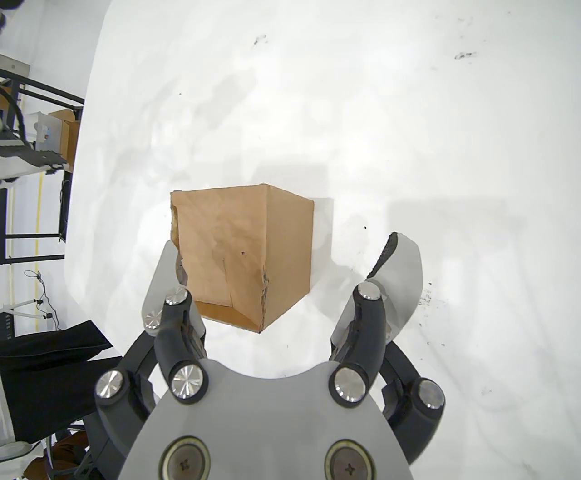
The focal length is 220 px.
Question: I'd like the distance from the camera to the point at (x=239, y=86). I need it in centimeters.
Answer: around 21.8 cm

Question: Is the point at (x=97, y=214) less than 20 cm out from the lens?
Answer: no

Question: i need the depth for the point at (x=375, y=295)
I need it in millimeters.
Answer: around 77 mm

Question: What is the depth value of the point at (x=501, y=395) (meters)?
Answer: around 0.126 m

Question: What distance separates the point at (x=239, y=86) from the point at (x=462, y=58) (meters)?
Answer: around 0.188 m

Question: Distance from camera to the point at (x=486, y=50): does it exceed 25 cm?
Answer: no

